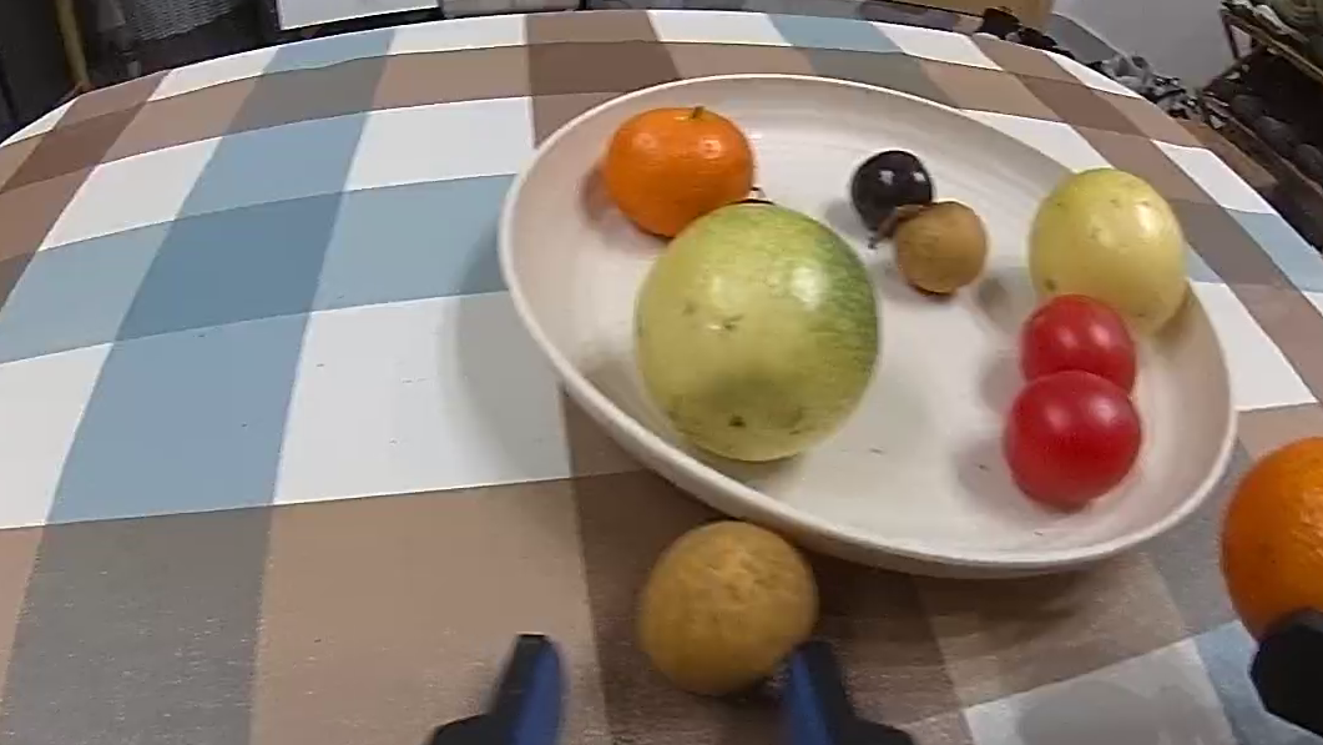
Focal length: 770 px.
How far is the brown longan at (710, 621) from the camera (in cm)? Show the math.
Physical size ≈ 3.5 cm
Edge pixels: (658, 673), (790, 542)
Size in the image = sqrt((790 - 658)^2 + (673 - 542)^2) = 186 px
Depth = focal length * physical size / size in the image = 770 * 3.5 / 186 = 14.5 cm
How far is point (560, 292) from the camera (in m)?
0.214
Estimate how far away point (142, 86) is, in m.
0.349
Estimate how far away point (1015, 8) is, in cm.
216.3
